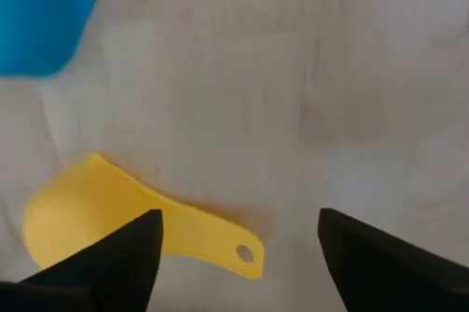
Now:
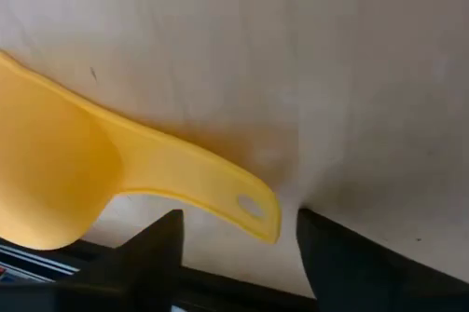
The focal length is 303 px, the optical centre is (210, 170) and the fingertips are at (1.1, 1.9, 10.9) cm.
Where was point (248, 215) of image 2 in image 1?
[242, 260]
